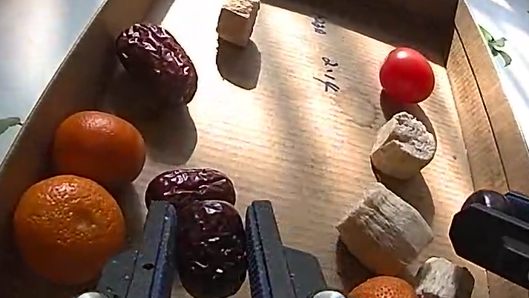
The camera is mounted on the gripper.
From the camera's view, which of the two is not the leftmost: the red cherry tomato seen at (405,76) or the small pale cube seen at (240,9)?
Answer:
The red cherry tomato
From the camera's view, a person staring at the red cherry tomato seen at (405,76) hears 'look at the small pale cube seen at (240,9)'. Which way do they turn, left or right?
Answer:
Left
